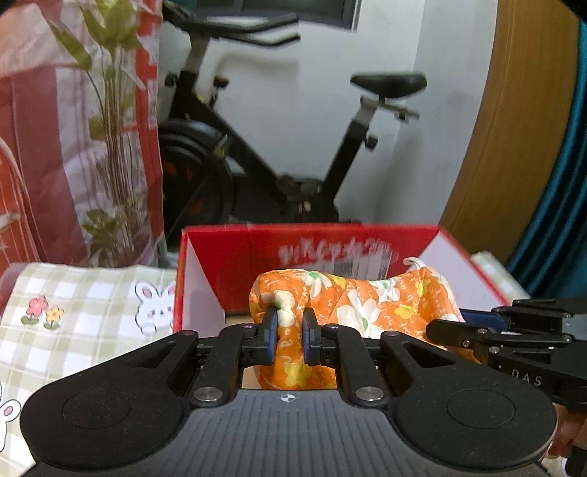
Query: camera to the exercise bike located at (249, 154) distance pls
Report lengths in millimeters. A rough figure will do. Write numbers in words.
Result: Eight hundred seventy-three millimetres
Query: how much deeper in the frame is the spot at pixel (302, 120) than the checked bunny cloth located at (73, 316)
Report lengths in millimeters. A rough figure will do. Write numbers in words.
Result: Seven hundred seventy-seven millimetres
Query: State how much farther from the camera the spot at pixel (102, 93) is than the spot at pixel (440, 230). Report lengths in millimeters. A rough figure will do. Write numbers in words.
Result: One hundred five millimetres
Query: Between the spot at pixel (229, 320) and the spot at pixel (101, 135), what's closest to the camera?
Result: The spot at pixel (229, 320)
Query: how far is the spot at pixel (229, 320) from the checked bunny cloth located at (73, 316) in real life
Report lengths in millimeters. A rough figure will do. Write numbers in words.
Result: Two hundred twelve millimetres
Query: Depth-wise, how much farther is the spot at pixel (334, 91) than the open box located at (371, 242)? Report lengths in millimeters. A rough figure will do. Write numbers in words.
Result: Six hundred seventy-four millimetres
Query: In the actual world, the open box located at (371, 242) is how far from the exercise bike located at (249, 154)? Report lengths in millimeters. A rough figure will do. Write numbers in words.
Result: Six hundred ninety-one millimetres
